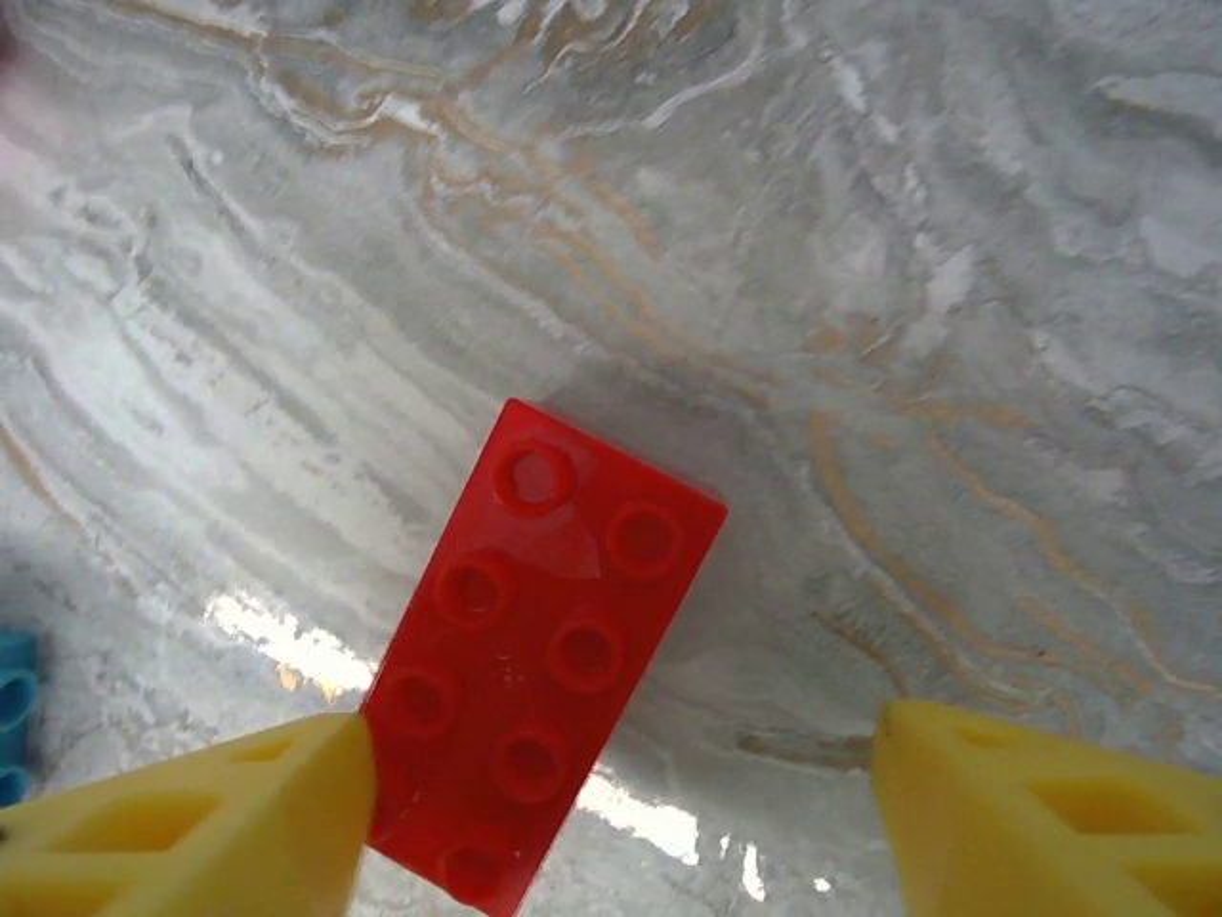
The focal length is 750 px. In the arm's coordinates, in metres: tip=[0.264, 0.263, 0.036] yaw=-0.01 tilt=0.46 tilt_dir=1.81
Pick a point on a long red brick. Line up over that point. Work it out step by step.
Long red brick: pixel (545, 677)
Spot straight below the gripper: (622, 741)
Error right in the image ≈ -0.009 m
Error up in the image ≈ 0.008 m
Image right, in the arm's axes = (cos(yaw), sin(yaw)) = (cos(-0.01), sin(-0.01)) = (1.000, -0.010)
Image up, in the arm's axes = (-sin(yaw), cos(yaw)) = (0.010, 1.000)
Move = error right * image right + error up * image up = -0.009 * (1.000, -0.010) + 0.008 * (0.010, 1.000) = (-0.009, 0.008) m
New position = tip + move = (0.264, 0.263) + (-0.009, 0.008) = (0.255, 0.271) m
Length of the move = sqrt((-0.009)^2 + 0.008^2) = 0.012 m
Lined up before moving (within 0.02 m)? 0.012 < 0.02, so yes
